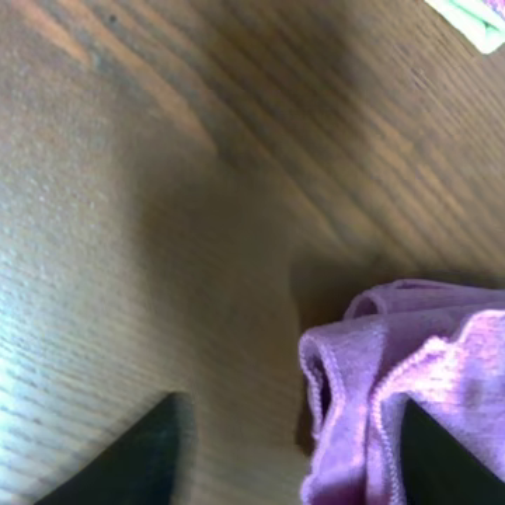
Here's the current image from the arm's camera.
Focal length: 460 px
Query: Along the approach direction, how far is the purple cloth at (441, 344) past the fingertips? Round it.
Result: 8 centimetres
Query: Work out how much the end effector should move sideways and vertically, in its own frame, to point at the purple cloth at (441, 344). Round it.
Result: right by 7 centimetres and down by 5 centimetres
